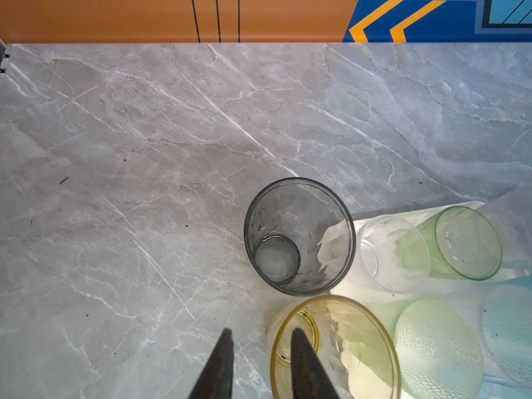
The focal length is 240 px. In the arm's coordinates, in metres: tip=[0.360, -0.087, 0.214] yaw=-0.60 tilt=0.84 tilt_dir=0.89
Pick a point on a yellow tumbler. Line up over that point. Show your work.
Yellow tumbler: pixel (355, 367)
Going straight down, the gripper lands at: (245, 320)
Gap right in the image: about 0.068 m
Gap up in the image: about -0.022 m
Image right, in the arm's axes = (cos(yaw), sin(yaw)) = (cos(-0.60), sin(-0.60)) = (0.825, -0.565)
Image up, in the arm's axes = (-sin(yaw), cos(yaw)) = (0.565, 0.825)
Move = gap right * image right + gap up * image up = 0.068 * (0.825, -0.565) + (-0.022) * (0.565, 0.825) = (0.044, -0.057) m
New position = tip + move = (0.360, -0.087) + (0.044, -0.057) = (0.404, -0.144) m
Distance to move = sqrt(0.044^2 + (-0.057)^2) = 0.072 m
Already lined up (within 0.02 m)? 0.072 >= 0.02, so no
